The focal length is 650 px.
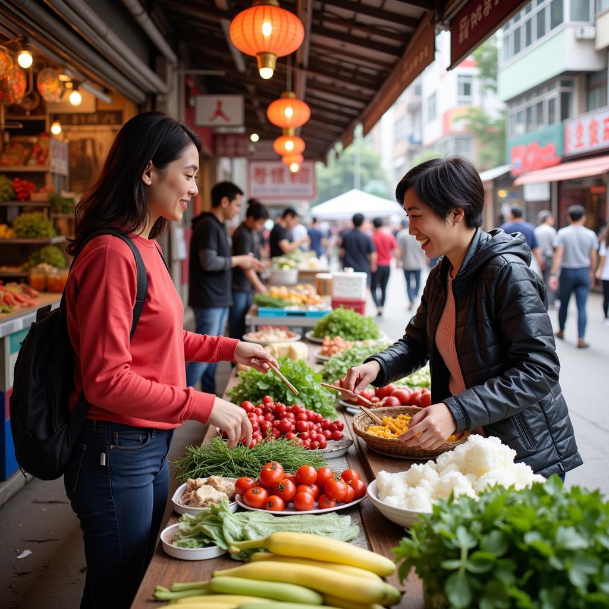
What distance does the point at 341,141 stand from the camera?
15.6 m

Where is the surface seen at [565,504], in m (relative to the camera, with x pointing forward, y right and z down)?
(1.48, 0.59, 0.45)

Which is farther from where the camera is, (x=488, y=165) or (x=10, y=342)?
(x=488, y=165)

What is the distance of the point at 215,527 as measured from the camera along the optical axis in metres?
2.03

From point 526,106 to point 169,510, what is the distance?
2546 cm

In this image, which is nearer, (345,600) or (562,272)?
(345,600)

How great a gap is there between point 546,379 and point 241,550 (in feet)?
3.82

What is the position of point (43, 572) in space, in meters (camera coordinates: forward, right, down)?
(3.78, -1.51, 1.55)

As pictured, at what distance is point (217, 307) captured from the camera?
6.75 meters

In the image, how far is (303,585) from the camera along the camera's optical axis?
167cm

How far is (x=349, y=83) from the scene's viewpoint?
31.3 ft

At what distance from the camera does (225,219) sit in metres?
6.87

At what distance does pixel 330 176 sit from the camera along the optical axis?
74.1 m

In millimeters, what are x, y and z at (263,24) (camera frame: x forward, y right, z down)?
(4770, -302, -2047)

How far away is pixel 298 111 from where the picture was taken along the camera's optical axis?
24.6 feet

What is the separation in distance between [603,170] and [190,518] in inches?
716

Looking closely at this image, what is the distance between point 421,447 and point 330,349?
2666 mm

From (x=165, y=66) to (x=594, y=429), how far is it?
695 cm

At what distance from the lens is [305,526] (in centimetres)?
201

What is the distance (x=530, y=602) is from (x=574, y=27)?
23.6 metres

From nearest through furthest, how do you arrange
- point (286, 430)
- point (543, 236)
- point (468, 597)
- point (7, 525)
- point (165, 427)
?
point (468, 597) < point (165, 427) < point (286, 430) < point (7, 525) < point (543, 236)

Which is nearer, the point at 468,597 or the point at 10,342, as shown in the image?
the point at 468,597

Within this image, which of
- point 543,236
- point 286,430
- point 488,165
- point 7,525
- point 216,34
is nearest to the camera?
point 286,430
